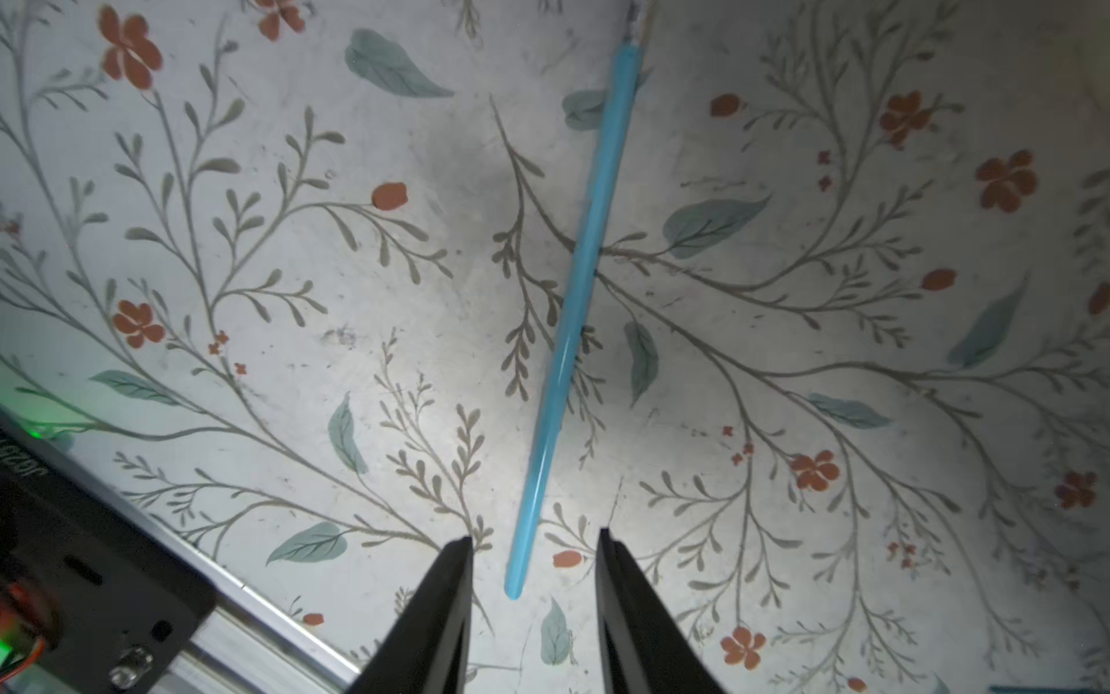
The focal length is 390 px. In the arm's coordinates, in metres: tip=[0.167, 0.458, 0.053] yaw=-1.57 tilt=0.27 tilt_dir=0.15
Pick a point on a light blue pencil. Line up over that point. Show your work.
Light blue pencil: pixel (626, 63)
Where the gripper would land: (545, 471)
Gap right in the image ≈ 0.020 m
Gap up in the image ≈ 0.116 m
Image right, in the arm's axes = (cos(yaw), sin(yaw)) = (cos(-1.57), sin(-1.57)) = (0.001, -1.000)
Image up, in the arm's axes = (-sin(yaw), cos(yaw)) = (1.000, 0.001)
Move = gap right · image right + gap up · image up = 0.020 · (0.001, -1.000) + 0.116 · (1.000, 0.001) = (0.116, -0.020) m
Target = tip + move = (0.167, 0.458) + (0.116, -0.020) = (0.283, 0.438) m
Length of the move = √(0.116² + (-0.020)²) = 0.118 m
Lined up to begin with (within 0.02 m)? 0.118 ≥ 0.02, so no
